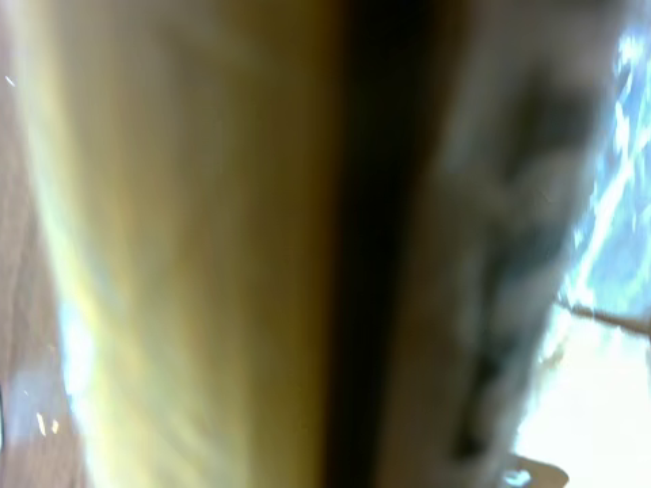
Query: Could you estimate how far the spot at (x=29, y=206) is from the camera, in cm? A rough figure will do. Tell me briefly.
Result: 28 centimetres or so.
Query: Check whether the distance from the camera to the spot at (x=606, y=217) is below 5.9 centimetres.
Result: no
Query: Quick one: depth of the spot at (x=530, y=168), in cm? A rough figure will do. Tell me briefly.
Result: 14 centimetres or so.
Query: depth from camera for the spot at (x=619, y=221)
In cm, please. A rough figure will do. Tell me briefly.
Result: Its depth is about 13 centimetres.
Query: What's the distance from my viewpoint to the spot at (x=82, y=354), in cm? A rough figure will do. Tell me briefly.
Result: 29 centimetres, roughly.
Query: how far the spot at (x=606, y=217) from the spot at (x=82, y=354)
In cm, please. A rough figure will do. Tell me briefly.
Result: 31 centimetres or so.
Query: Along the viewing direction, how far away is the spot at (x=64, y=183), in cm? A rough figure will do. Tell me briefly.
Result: Close to 26 centimetres.
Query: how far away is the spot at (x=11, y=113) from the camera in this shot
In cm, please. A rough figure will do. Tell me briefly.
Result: 26 centimetres, roughly.
